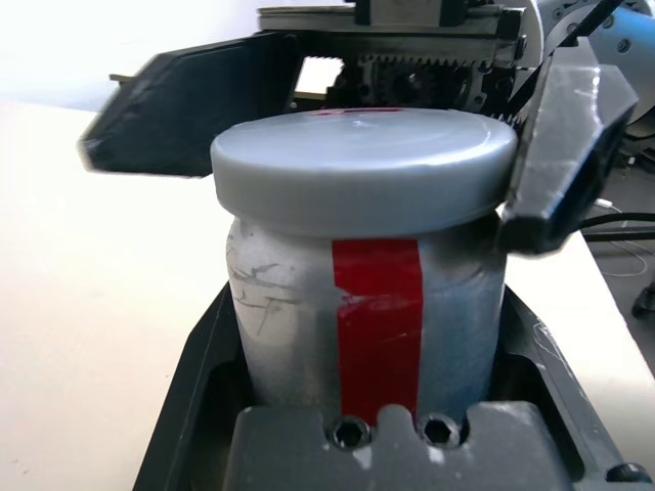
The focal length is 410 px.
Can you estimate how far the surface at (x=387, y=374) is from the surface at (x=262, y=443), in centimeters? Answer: 2.7 cm
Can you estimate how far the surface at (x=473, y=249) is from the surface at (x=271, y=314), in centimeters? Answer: 4.1 cm
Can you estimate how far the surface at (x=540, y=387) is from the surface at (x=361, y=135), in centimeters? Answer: 6.4 cm
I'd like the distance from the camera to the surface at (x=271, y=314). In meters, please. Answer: 0.080 m
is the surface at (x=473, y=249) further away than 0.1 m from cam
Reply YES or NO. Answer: NO
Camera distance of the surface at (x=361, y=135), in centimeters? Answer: 8.6 cm
